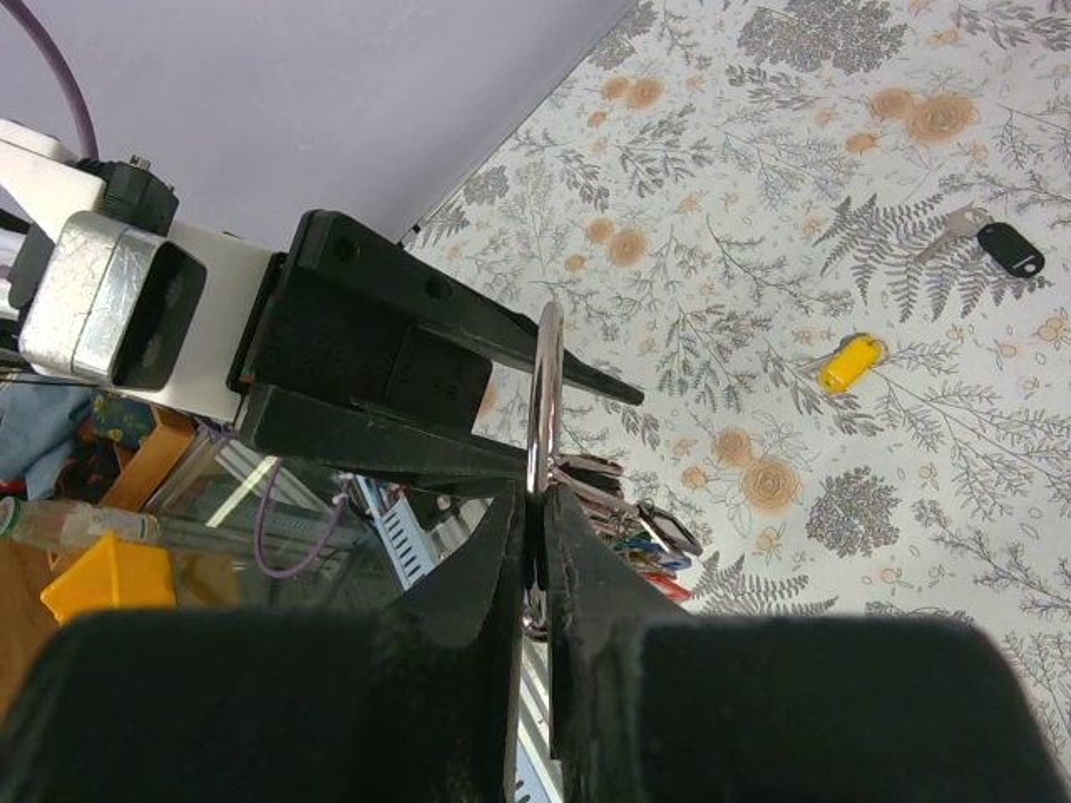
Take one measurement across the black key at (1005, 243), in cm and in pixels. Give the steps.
Physical size ≈ 4.5 cm
Endpoints: (987, 226), (1035, 273)
Size in pixels = √((1035 − 987)² + (273 − 226)²) = 67 px
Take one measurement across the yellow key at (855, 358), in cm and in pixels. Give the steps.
Physical size ≈ 4.8 cm
Endpoints: (826, 388), (874, 340)
Size in pixels = √((874 − 826)² + (388 − 340)²) = 68 px
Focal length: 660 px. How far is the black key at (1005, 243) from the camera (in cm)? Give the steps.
Depth = focal length × physical size / size in pixels = 660 × 4.5 / 67 = 44.3 cm
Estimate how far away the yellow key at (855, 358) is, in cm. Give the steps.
Depth = focal length × physical size / size in pixels = 660 × 4.8 / 68 = 46.6 cm
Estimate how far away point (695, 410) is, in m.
0.527
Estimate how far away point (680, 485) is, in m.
0.513
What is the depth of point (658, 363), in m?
0.558
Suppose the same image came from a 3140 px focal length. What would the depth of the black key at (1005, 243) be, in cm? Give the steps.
Depth = focal length × physical size / size in pixels = 3140 × 4.5 / 67 = 210.9 cm
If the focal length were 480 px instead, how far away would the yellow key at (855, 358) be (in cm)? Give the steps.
Depth = focal length × physical size / size in pixels = 480 × 4.8 / 68 = 33.9 cm
